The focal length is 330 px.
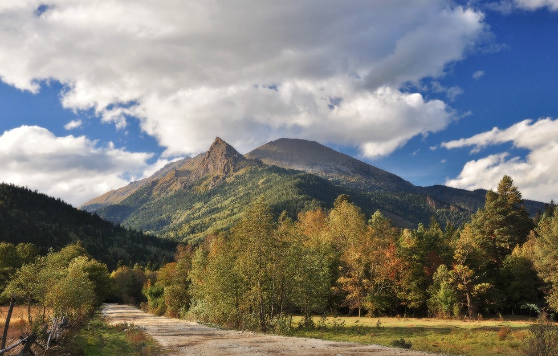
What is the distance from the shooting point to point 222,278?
44031mm

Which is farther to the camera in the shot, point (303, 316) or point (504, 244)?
point (504, 244)

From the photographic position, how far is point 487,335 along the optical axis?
1348 inches

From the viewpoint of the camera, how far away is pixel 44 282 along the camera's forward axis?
4112 cm

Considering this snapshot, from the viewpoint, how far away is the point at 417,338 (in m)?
33.9

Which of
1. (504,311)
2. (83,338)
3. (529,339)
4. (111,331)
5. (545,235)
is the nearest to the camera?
(529,339)

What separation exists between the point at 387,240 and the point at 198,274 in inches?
1494

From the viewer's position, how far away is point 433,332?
122 ft

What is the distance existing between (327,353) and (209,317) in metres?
38.4

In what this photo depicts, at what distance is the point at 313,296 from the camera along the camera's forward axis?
44469 mm

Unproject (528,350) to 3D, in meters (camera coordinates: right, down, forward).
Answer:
(10.66, 7.37, 13.96)

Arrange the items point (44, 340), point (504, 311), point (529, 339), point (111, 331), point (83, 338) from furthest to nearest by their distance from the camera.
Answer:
point (504, 311), point (111, 331), point (83, 338), point (44, 340), point (529, 339)

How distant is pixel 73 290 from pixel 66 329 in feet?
65.9

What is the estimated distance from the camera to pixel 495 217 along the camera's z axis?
7006 centimetres

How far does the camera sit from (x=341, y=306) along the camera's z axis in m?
62.8

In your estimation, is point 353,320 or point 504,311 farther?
point 504,311

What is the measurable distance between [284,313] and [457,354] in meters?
25.0

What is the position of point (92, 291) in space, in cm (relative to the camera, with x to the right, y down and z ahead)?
(-2848, 1737, 4969)

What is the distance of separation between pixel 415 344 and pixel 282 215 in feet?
81.1

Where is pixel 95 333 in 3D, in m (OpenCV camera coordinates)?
(-22.63, 19.19, 40.22)

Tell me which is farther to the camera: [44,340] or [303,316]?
[303,316]

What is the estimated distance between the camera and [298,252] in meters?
44.1

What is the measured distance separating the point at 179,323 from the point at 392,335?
1439 inches
